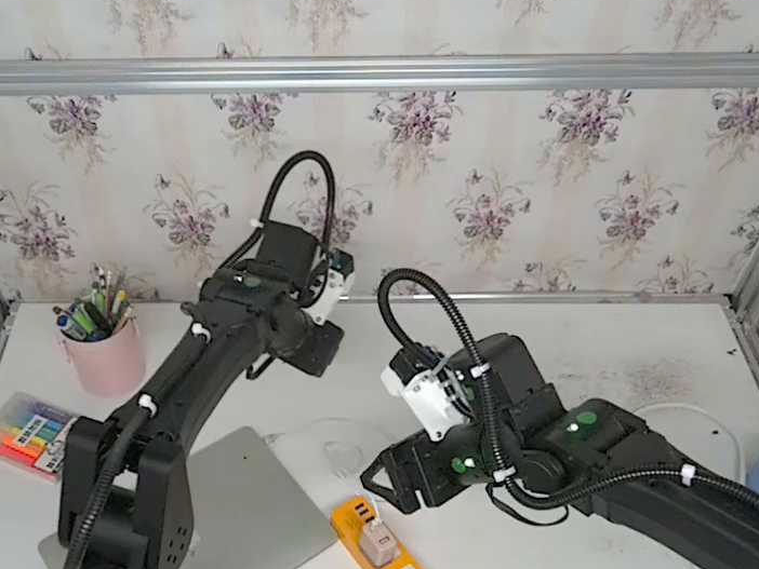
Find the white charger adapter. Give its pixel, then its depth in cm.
(380, 542), 87.6 cm
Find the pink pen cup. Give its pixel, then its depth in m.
(100, 365), 1.066 m
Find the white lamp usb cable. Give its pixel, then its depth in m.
(648, 406), 1.097 m
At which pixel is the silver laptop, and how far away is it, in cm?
(243, 492), 100.8 cm
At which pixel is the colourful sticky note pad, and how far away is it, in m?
(21, 429), 1.046 m
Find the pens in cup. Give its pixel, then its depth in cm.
(107, 311), 105.0 cm
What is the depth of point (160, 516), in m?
0.599
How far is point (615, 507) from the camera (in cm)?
57.2
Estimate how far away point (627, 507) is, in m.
0.562
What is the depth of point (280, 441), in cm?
104.8
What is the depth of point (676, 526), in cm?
53.6
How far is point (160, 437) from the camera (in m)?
0.610
